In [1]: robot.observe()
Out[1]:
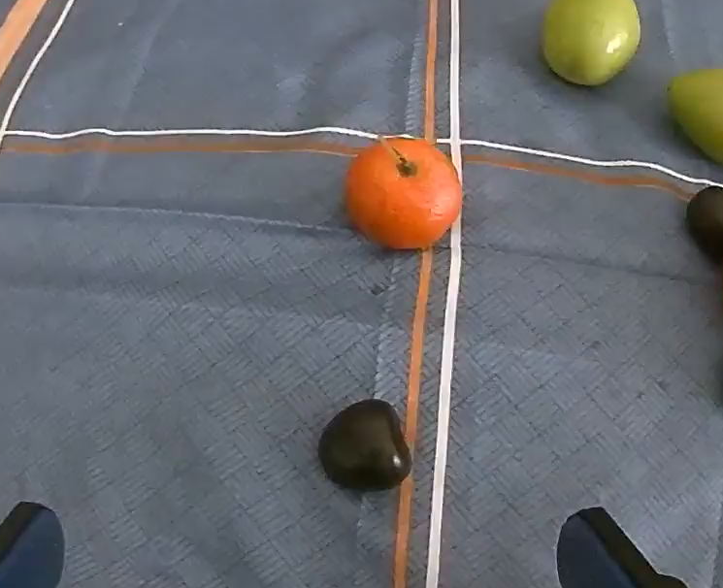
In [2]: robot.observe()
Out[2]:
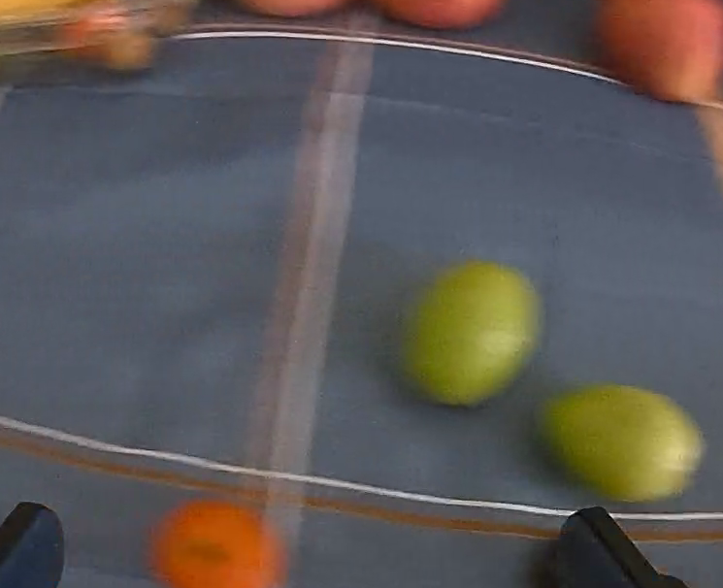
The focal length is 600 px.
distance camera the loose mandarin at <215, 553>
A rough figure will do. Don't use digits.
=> One hundred sixty-four millimetres.
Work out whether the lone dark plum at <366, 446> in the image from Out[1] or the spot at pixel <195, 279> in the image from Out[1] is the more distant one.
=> The spot at pixel <195, 279> in the image from Out[1].
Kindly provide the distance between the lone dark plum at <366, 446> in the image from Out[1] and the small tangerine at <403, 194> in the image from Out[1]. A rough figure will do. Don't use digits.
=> Seventy-seven millimetres.
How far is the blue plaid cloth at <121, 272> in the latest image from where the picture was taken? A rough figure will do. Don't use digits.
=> Two hundred thirty-six millimetres.
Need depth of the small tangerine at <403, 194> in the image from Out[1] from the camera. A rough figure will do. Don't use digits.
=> One hundred eighty-four millimetres.
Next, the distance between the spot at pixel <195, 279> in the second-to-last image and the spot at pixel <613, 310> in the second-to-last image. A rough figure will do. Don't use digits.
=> One hundred forty-three millimetres.
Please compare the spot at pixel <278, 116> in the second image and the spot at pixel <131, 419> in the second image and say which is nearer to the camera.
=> The spot at pixel <131, 419> in the second image.
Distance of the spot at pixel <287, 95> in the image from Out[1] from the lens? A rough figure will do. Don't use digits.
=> Two hundred thirty-one millimetres.
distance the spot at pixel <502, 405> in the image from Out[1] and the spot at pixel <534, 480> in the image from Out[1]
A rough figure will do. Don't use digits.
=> Twenty-six millimetres.
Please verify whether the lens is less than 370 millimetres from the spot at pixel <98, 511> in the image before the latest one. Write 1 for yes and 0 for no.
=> 1
